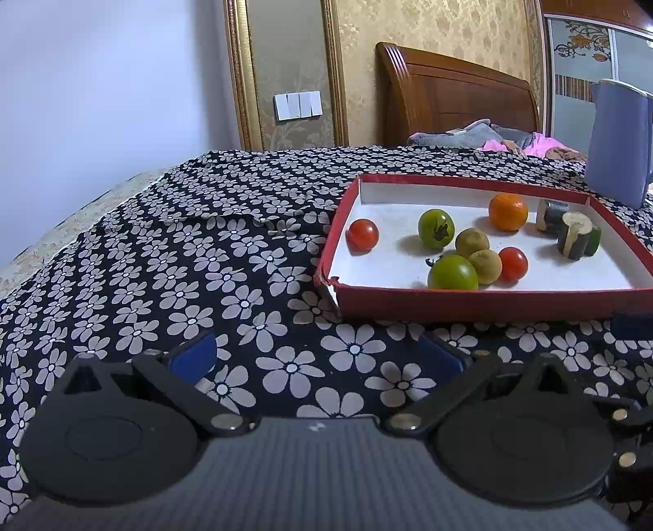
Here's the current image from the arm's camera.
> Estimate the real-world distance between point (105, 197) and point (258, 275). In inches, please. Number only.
22.7
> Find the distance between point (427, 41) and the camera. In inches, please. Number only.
45.1
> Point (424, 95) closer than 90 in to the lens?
yep
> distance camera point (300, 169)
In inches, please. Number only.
20.0
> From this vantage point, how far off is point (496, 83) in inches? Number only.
56.3
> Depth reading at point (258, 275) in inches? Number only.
9.6
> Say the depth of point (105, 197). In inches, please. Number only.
22.6
